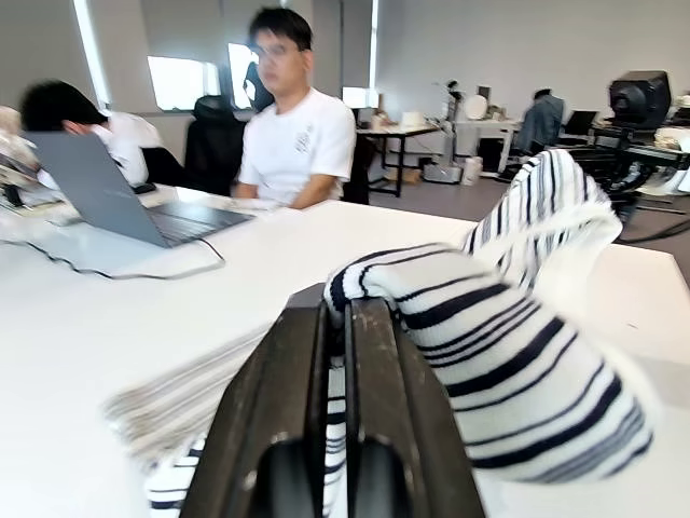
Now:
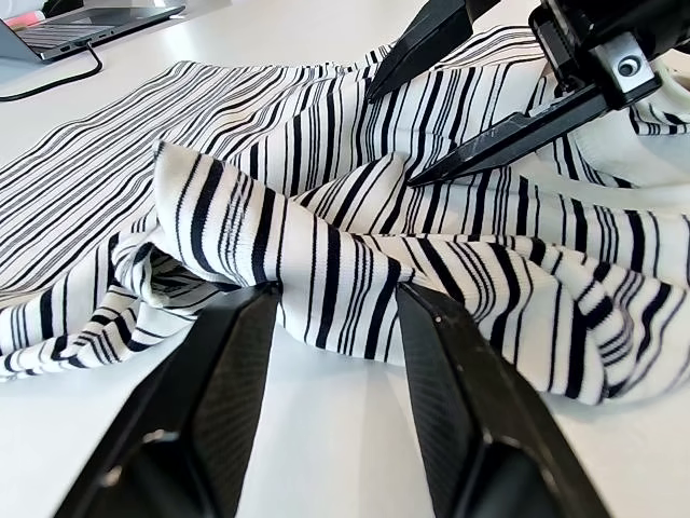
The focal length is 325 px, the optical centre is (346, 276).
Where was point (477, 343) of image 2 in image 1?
on the gripper
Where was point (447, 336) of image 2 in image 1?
on the gripper
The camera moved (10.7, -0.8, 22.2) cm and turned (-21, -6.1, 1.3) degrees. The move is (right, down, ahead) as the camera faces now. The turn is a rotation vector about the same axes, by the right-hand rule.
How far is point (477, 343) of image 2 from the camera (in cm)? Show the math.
In image 1: it moves with the camera, so can't triangulate
Estimated depth ≈ 6.6 cm
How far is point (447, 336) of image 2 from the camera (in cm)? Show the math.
In image 1: it moves with the camera, so can't triangulate
Estimated depth ≈ 6.7 cm
